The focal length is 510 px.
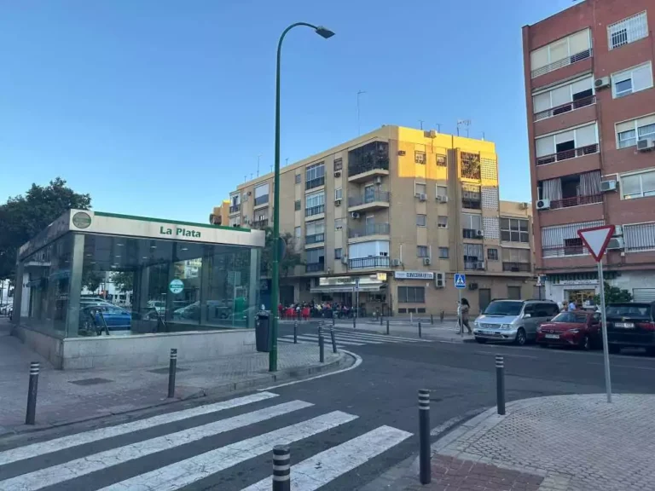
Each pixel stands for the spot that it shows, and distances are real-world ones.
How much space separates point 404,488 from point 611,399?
554 cm

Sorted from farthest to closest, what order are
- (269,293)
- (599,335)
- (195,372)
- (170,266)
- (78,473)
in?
(269,293)
(599,335)
(170,266)
(195,372)
(78,473)

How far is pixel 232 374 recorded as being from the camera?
36.9ft

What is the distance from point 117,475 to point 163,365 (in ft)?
26.5

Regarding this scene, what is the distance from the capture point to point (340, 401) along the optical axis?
8781 millimetres

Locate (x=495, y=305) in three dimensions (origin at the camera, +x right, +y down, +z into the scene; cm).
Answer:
(727, 259, 2205)

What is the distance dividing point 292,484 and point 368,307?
41.5 m

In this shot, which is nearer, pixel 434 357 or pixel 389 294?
pixel 434 357

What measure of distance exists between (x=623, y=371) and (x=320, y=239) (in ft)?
132

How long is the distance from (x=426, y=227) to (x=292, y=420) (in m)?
41.3

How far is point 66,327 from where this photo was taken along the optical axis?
40.1 ft

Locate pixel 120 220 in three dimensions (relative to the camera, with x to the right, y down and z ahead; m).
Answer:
(-5.26, -0.64, 12.98)

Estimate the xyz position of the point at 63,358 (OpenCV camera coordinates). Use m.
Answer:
(-6.11, 2.61, 11.82)

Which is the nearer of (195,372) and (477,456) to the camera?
(477,456)

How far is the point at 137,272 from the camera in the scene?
54.0ft

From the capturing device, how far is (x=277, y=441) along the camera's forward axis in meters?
6.30

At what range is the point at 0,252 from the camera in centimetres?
3055

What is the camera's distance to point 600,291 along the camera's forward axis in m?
8.27

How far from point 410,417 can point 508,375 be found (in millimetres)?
5294

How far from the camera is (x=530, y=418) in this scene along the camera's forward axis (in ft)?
23.5

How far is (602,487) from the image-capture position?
4625 millimetres

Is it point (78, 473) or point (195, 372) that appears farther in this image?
point (195, 372)

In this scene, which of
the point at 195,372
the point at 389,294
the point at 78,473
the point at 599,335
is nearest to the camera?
the point at 78,473
